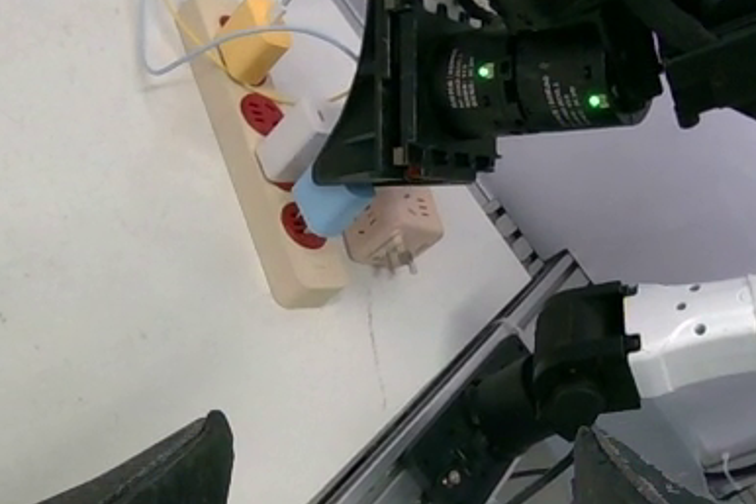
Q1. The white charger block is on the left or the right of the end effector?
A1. Left

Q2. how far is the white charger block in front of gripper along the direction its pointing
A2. 33.9 cm

